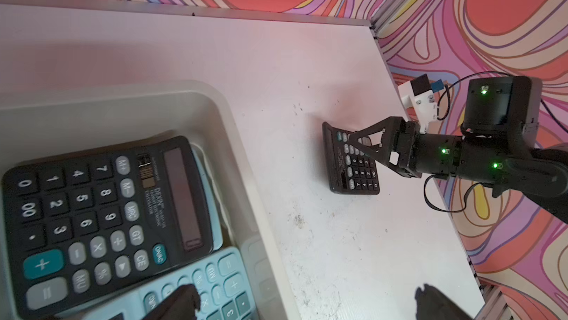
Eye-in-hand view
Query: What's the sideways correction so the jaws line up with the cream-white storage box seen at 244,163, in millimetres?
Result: left by 56 millimetres
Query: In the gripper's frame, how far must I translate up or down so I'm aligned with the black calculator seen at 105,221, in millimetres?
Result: down by 46 millimetres
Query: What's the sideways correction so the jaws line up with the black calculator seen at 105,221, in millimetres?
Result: left by 176 millimetres
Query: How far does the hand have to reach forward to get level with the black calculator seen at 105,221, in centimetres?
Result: 10 centimetres
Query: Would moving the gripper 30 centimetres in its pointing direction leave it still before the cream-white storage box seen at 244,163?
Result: no
